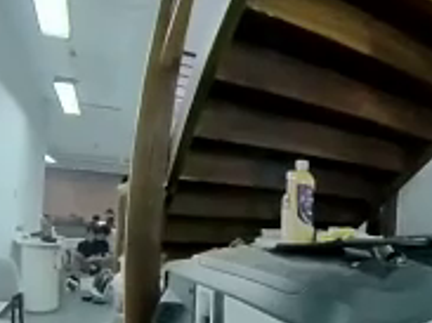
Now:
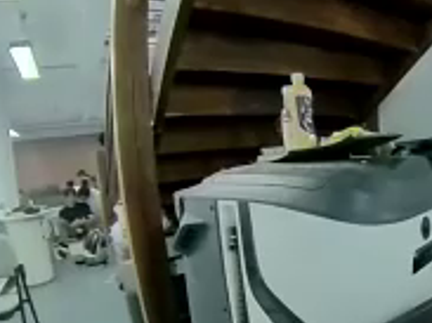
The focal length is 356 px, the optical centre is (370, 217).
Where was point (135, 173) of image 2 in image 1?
[141, 230]
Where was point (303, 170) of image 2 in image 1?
[286, 269]
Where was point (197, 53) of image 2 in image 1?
[216, 122]
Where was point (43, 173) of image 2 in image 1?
[72, 203]
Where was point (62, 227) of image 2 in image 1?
[77, 260]
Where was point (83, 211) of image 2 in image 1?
[101, 248]
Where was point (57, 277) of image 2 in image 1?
[60, 308]
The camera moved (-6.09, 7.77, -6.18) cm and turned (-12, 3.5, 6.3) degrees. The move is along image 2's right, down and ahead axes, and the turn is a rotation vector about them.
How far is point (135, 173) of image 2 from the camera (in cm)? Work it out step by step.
In image 1: (141, 230)
Lens distortion: too large to triangulate
Depth by eye ≈ 141.7 cm
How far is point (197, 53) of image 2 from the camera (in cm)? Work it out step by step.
In image 1: (216, 122)
Lens distortion: too large to triangulate
Depth by eye ≈ 130.1 cm
